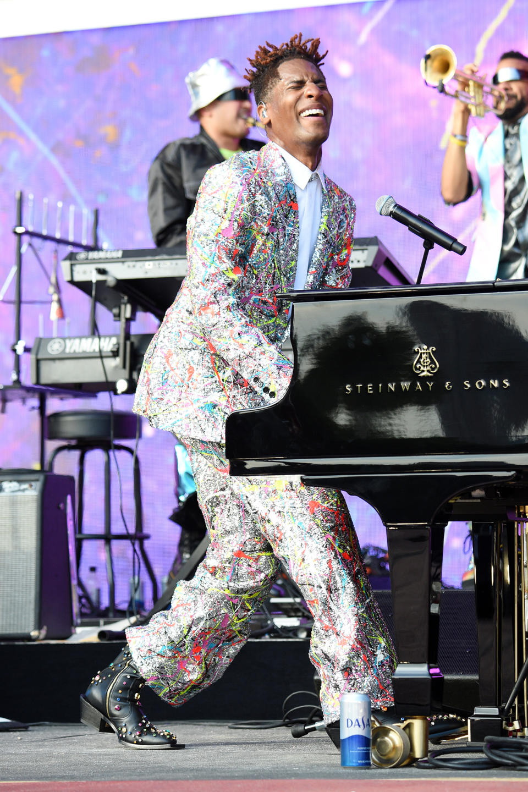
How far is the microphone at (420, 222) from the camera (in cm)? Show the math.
Edge pixels: (377, 200), (462, 254)
True span parallel to the image plane ≈ 22.7 cm
Apparent span = √((462 − 377)² + (254 − 200)²) = 101 px
Focal length ≈ 2170 px
Distance from the camera = focal length × true span ÷ apparent span = 2170 × 22.7 ÷ 101 = 487.7 cm
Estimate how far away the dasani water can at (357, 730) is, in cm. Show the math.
Edge pixels: (355, 692), (356, 767)
True span parallel to the image plane ≈ 14.7 cm
Apparent span = √((356 − 355)² + (767 − 692)²) = 75 px
Distance from the camera = focal length × true span ÷ apparent span = 2170 × 14.7 ÷ 75 = 425.3 cm
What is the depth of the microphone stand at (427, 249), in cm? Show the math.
Edge pixels: (427, 239), (419, 285)
True span parallel to the image plane ≈ 10.4 cm
Apparent span = √((427 − 419)² + (285 − 239)²) = 47 px
Distance from the camera = focal length × true span ÷ apparent span = 2170 × 10.4 ÷ 47 = 480.2 cm
